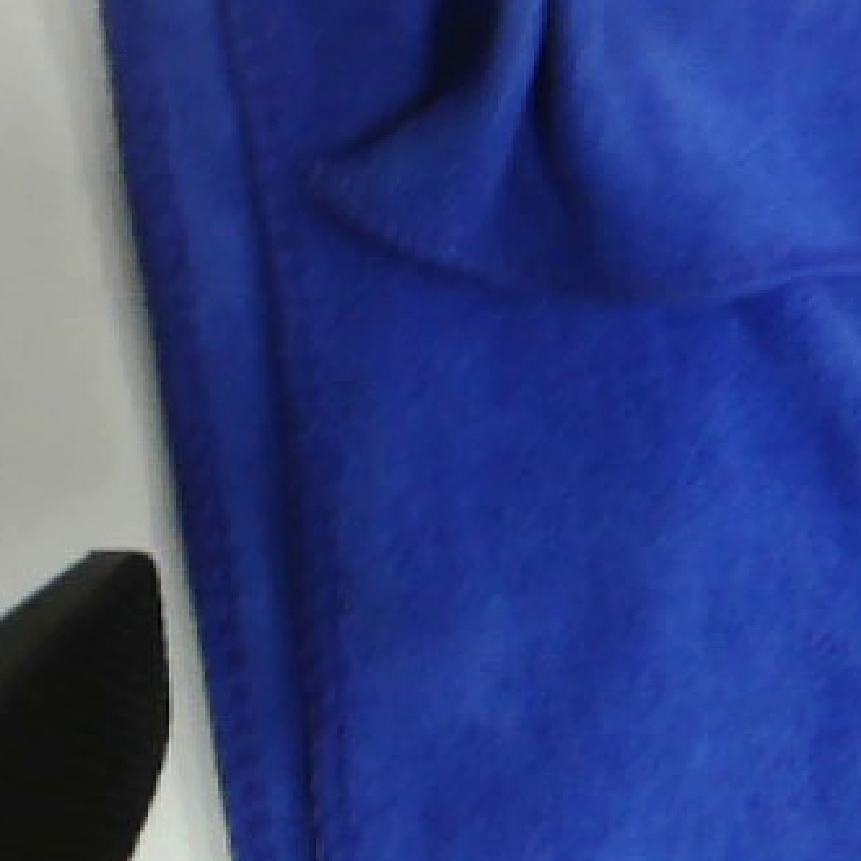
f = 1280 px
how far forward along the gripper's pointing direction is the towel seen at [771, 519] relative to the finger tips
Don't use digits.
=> Eight centimetres
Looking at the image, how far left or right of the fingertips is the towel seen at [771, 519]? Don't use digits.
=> Right: four centimetres
